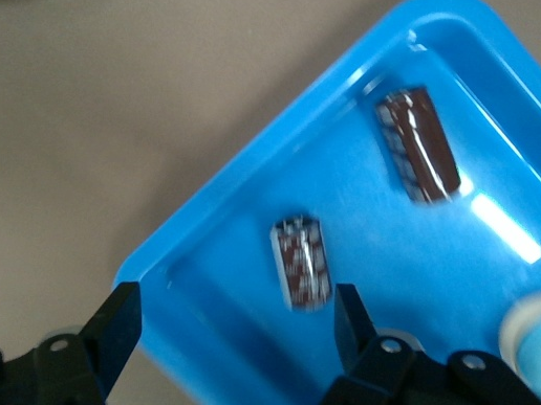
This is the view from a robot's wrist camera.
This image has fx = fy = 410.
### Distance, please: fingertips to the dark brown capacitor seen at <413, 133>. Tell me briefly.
The distance from the fingertips to the dark brown capacitor seen at <413, 133> is 12.5 cm.

